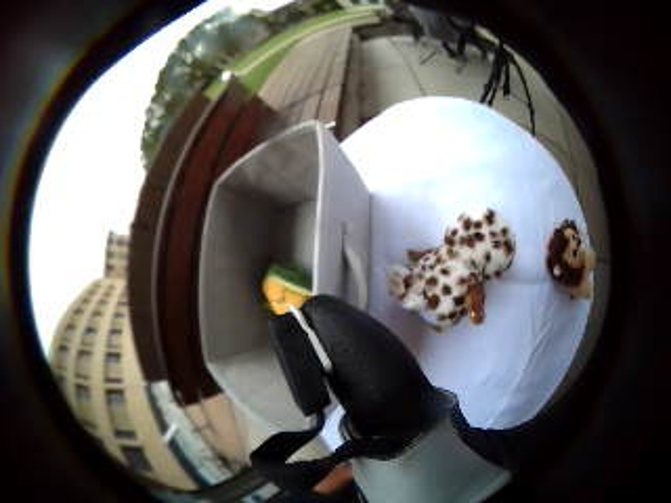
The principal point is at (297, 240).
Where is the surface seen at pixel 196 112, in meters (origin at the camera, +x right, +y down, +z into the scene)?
(-0.802, -1.016, 0.914)

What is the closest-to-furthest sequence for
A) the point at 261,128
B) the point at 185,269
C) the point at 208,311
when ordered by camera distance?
the point at 208,311
the point at 185,269
the point at 261,128

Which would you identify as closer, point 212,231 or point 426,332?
point 426,332

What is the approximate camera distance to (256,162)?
22.9 centimetres

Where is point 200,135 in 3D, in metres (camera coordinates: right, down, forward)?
(-0.630, -0.683, 0.826)

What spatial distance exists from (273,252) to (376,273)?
0.715 ft

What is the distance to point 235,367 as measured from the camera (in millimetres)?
242

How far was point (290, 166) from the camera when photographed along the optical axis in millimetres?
237

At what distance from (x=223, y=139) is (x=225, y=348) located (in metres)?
1.177

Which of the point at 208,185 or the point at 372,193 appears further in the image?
the point at 208,185

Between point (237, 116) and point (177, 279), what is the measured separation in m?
1.197

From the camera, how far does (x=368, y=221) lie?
251 mm

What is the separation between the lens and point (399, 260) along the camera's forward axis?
0.222 meters

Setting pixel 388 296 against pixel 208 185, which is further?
pixel 208 185

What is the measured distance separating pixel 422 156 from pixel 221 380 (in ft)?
1.696

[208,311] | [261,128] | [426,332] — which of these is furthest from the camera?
[261,128]

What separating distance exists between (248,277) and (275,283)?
0.291ft

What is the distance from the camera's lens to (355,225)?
20.5 cm

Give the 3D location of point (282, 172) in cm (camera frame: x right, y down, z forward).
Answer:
(-2.6, -11.0, 25.1)

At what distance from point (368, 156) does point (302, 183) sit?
5.73 inches

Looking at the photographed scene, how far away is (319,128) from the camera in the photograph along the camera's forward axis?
16.0cm

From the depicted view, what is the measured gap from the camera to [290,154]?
0.694ft

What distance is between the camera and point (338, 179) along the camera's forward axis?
17.5 centimetres
